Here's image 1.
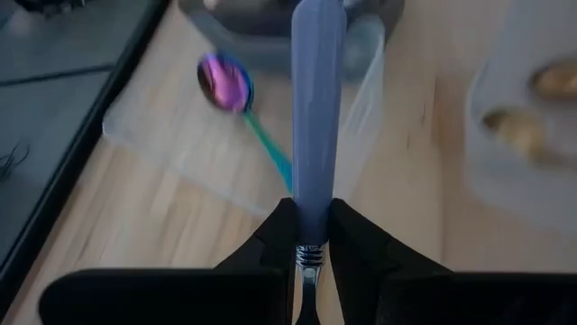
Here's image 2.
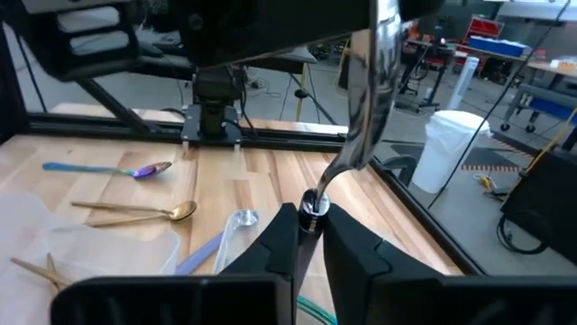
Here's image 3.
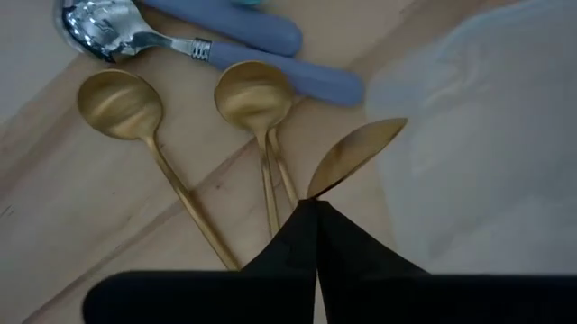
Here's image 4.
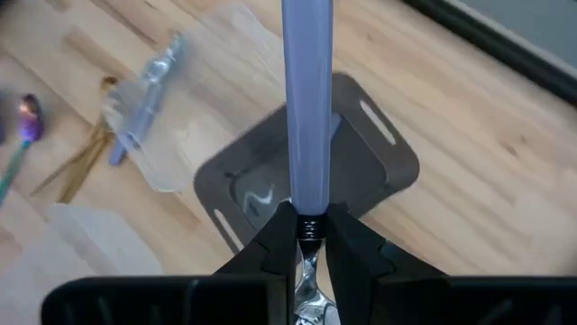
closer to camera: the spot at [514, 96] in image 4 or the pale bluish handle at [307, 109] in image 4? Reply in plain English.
The pale bluish handle at [307, 109] in image 4 sits closer.
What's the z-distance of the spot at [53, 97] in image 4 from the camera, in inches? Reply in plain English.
About 16.7 inches from the camera.
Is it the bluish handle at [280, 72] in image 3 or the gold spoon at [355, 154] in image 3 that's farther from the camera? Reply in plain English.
Probably the bluish handle.
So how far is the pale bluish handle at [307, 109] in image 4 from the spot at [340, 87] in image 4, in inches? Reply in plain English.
I'd say 9.0 inches.
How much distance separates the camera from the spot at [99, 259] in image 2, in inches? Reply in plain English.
About 13.9 inches.
